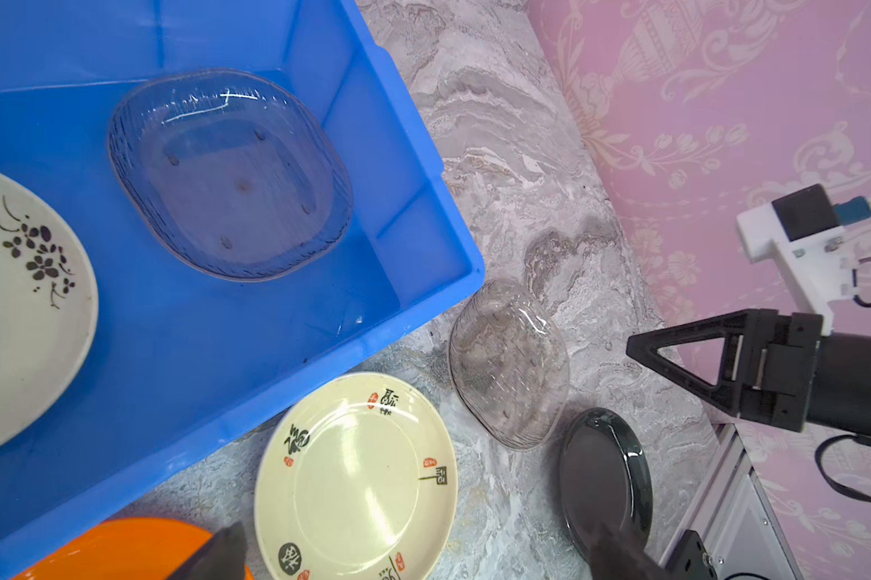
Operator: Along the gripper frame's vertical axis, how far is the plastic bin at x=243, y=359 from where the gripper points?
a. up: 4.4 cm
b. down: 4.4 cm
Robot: b
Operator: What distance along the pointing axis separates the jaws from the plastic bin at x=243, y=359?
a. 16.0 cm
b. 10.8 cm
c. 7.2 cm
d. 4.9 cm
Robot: a
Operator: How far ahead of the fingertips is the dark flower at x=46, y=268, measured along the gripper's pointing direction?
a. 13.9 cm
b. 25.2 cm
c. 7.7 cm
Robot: a
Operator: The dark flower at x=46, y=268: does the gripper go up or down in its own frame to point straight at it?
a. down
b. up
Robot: b
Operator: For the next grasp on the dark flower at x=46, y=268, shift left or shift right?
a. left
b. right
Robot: a
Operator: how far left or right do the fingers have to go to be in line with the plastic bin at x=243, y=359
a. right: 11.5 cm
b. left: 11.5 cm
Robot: b
